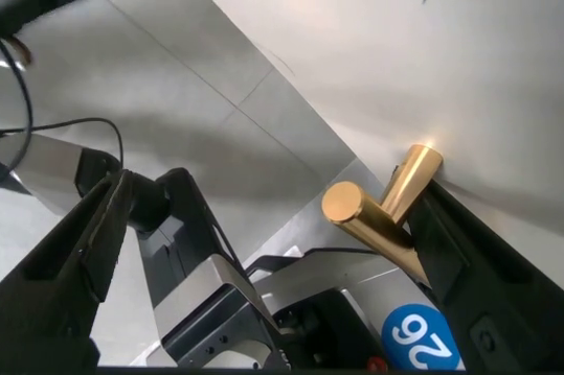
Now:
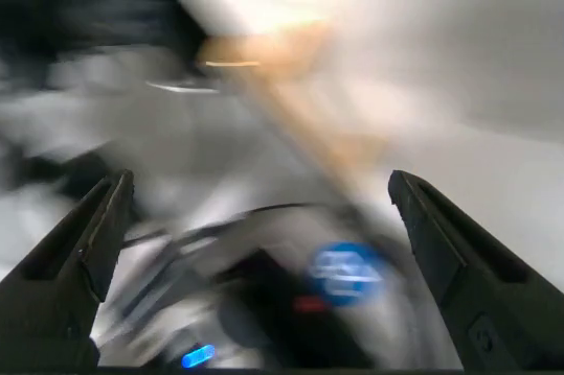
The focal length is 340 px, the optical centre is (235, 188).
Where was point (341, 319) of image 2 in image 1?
out of view
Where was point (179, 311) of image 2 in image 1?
[231, 361]
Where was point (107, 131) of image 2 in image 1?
[181, 153]
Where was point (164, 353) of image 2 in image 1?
out of view
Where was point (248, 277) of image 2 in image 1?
[306, 320]
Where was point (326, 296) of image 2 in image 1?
[393, 362]
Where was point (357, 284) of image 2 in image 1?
[431, 357]
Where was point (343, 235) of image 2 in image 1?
[419, 297]
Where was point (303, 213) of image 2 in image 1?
[375, 263]
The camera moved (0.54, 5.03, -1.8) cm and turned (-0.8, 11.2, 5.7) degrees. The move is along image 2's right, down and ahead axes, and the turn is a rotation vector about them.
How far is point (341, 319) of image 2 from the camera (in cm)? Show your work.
Same point in image 1: out of view, so can't triangulate
Estimated depth ≈ 50.7 cm
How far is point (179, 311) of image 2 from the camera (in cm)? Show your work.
Same point in image 1: (231, 361)
Lens distortion: small
Corrected for the turn = (231, 361) rotated by (0.8, -11.2, -5.7) degrees = (181, 361)
Disparity in y = 361 − 311 = 50 px
Pixels from centre = 361 − 188 = 173 px
Depth = (focal length × move down − pixels from centre × move ahead) ÷ disparity = (340 × 5.03 − 173 × (-1.8)) ÷ 50 = (1710.2 − (-311.4)) ÷ 50 = 2021.6 ÷ 50 = 40.4 cm
